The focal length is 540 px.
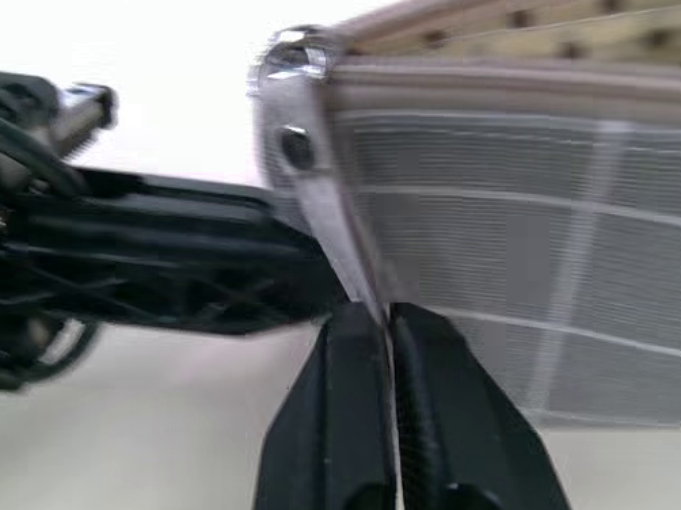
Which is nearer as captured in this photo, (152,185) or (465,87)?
(465,87)

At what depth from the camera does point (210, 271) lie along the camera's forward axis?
10.6 centimetres

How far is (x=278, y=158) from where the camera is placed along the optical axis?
87 millimetres

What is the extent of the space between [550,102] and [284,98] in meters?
0.038

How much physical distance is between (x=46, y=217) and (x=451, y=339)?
0.081 metres

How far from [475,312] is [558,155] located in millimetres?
38

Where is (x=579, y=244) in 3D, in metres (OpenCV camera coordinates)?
(0.042, -0.002, 0.095)

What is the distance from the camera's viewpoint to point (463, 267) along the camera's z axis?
10.2cm

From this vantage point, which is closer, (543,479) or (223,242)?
(543,479)

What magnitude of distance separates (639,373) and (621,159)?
0.059 metres

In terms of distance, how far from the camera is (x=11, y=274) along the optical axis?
0.339 feet

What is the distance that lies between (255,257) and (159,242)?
0.019 m

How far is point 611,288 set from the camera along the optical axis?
0.101 meters

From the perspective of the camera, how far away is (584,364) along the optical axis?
0.118 meters

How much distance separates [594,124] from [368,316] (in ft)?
0.144

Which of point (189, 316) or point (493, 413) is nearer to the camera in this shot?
point (493, 413)

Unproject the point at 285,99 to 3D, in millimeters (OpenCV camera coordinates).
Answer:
(-8, -23, 80)

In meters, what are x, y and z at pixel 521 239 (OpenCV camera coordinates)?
(0.032, -0.003, 0.095)

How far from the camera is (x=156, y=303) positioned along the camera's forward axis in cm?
11.0

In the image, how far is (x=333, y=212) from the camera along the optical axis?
88 mm

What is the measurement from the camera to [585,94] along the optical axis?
7.7 cm
